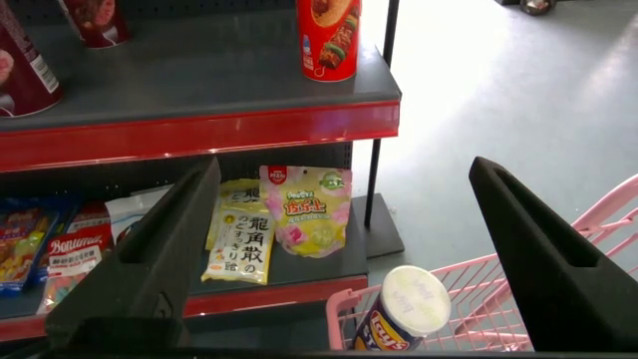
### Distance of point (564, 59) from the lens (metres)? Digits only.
2.430

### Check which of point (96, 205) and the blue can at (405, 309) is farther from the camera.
point (96, 205)

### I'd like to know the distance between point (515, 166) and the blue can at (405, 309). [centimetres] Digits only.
167.9

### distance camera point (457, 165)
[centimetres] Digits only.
169.2

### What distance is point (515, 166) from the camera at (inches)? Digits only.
66.9

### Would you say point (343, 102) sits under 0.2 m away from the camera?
no

